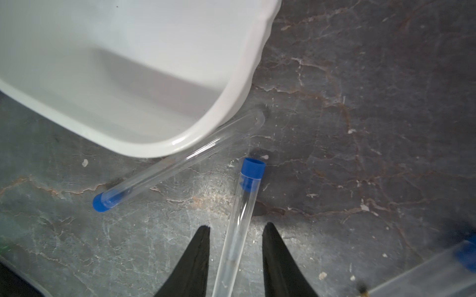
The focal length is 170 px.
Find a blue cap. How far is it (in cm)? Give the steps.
Position in the image: (253, 166)
Endpoints: (242, 166), (263, 171)
Apparent size = √((263 − 242)² + (171 − 166)²) = 22 px
Physical size ≈ 1.6 cm
Depth = focal length × physical size ÷ apparent size = 170 × 1.6 ÷ 22 = 12.4 cm
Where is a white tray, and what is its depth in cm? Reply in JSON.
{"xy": [134, 71], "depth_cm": 13.7}
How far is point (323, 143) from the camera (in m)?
0.12
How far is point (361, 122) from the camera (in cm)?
11.0
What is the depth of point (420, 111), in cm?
10.3
